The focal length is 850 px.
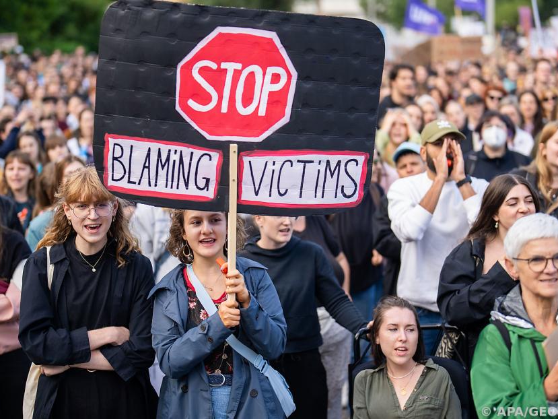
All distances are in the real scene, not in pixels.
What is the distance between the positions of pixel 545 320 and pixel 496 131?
15.2 ft

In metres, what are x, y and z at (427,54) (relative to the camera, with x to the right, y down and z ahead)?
(5.86, -6.14, 33.41)

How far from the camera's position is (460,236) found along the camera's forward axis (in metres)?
5.56

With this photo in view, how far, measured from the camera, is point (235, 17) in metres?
3.63

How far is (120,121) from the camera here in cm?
366

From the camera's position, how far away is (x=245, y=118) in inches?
146

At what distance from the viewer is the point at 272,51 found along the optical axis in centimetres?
367

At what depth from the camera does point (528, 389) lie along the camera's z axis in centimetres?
328

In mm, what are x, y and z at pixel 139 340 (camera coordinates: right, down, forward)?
(-676, 635, 4121)

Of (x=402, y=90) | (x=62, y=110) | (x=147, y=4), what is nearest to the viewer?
(x=147, y=4)

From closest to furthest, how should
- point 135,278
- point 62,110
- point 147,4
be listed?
point 147,4 < point 135,278 < point 62,110

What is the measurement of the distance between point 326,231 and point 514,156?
2645 millimetres

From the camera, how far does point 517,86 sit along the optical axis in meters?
17.1

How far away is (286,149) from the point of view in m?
3.76

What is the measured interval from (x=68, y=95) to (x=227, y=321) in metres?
15.7

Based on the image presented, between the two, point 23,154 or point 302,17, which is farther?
point 23,154

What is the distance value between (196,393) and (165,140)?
1149 millimetres

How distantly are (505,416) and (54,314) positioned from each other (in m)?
2.18

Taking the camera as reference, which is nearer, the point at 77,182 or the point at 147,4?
the point at 147,4

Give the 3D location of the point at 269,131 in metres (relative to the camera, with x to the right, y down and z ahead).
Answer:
(-0.04, -0.34, 3.73)

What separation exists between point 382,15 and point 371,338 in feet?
233

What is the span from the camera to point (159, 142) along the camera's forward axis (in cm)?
369
